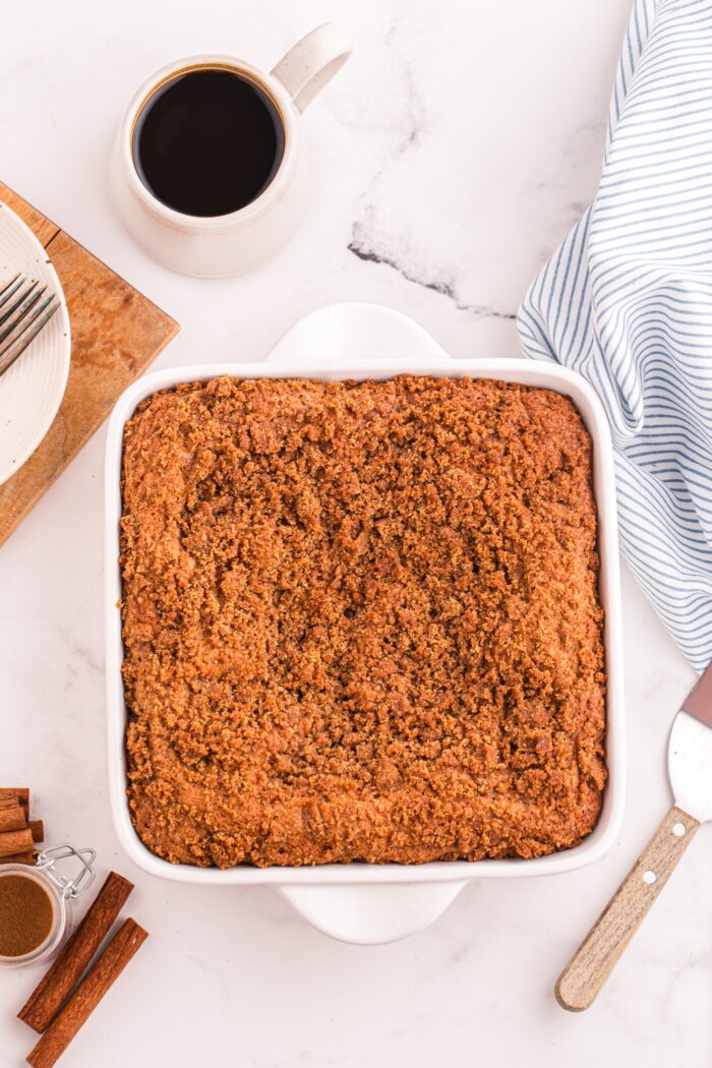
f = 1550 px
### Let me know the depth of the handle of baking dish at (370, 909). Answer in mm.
662 millimeters from the camera.

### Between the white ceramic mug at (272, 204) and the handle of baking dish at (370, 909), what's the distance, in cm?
I get 31.3 centimeters.

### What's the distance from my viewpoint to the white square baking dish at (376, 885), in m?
0.659 meters from the camera.

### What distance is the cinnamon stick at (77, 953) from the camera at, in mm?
About 713 millimeters from the camera.

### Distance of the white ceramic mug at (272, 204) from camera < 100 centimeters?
Yes

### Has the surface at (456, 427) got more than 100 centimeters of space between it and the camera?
No

